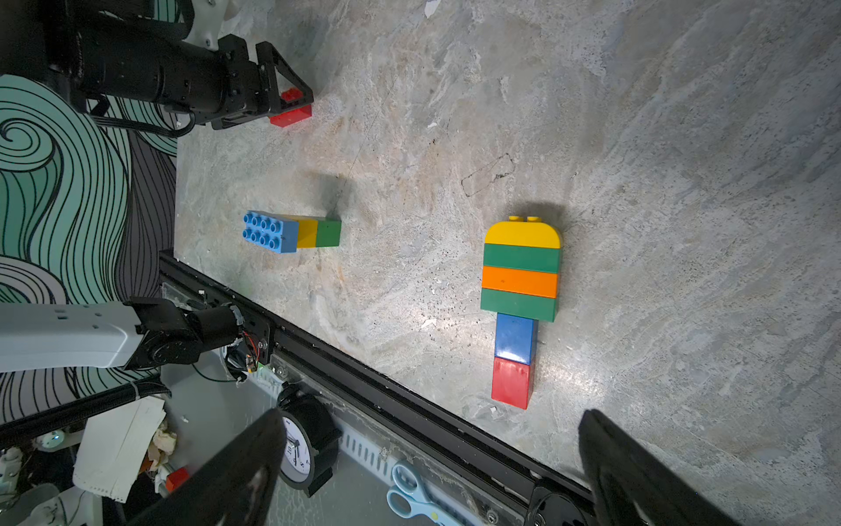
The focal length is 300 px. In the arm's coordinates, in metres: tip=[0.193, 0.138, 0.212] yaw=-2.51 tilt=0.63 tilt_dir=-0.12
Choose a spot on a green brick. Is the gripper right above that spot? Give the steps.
Green brick: at (524, 305)
Where the gripper would land: (528, 315)
Offset right in the image ≈ -0.004 m
Offset up in the image ≈ 0.008 m
Image right, in the arm's axes = (cos(yaw), sin(yaw)) = (cos(-2.51), sin(-2.51)) = (-0.807, -0.590)
Image up, in the arm's axes = (-sin(yaw), cos(yaw)) = (0.590, -0.807)
Move = offset right × image right + offset up × image up = -0.004 × (-0.807, -0.590) + 0.008 × (0.590, -0.807) = (0.008, -0.004) m
Target = tip + move = (0.193, 0.138) + (0.008, -0.004) = (0.201, 0.134) m
Distance to move = √(0.008² + (-0.004)²) = 0.009 m
Lined up (within 0.02 m)? 0.009 < 0.02, so yes
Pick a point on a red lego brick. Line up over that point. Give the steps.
Red lego brick: at (512, 375)
Where the gripper would land: (528, 315)
Offset right in the image ≈ -0.013 m
Offset up in the image ≈ -0.052 m
Image right, in the arm's axes = (cos(yaw), sin(yaw)) = (cos(-2.51), sin(-2.51)) = (-0.807, -0.590)
Image up, in the arm's axes = (-sin(yaw), cos(yaw)) = (0.590, -0.807)
Move = offset right × image right + offset up × image up = -0.013 × (-0.807, -0.590) + (-0.052) × (0.590, -0.807) = (-0.020, 0.050) m
Target = tip + move = (0.193, 0.138) + (-0.020, 0.050) = (0.173, 0.188) m
Distance to move = √((-0.020)² + 0.050²) = 0.054 m
Already lined up (within 0.02 m)? 0.054 ≥ 0.02, so no
